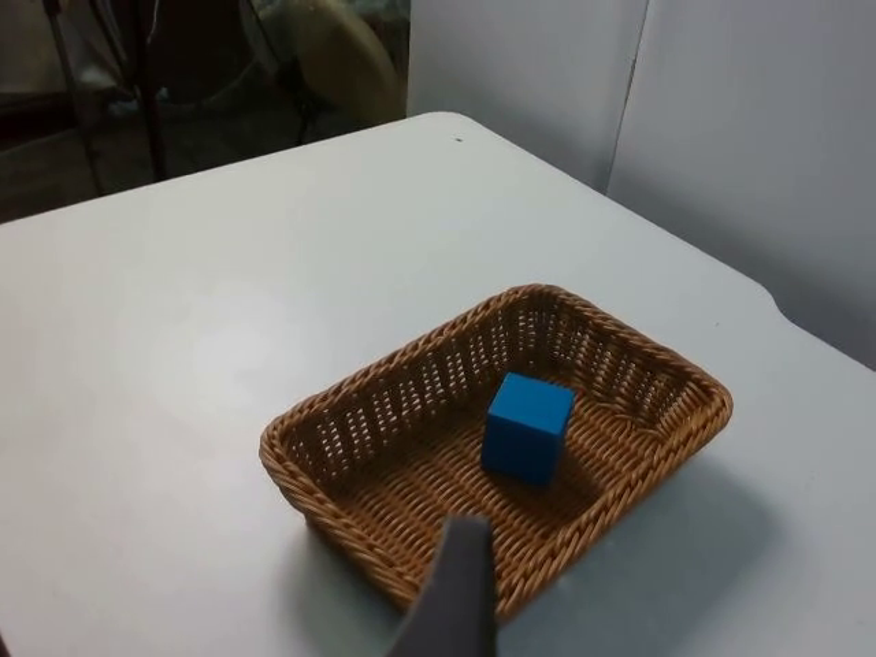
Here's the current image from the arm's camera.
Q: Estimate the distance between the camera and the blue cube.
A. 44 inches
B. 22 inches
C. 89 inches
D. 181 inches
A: B
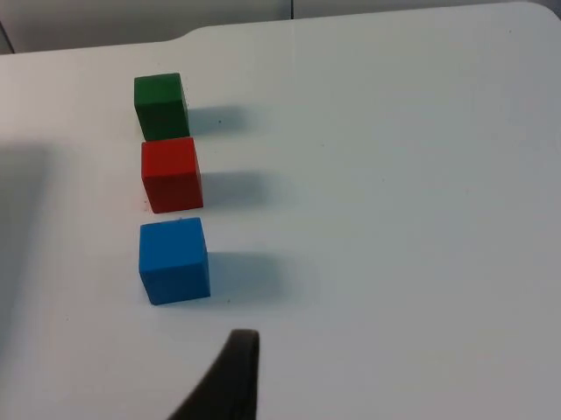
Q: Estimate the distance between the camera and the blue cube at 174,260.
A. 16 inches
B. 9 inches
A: A
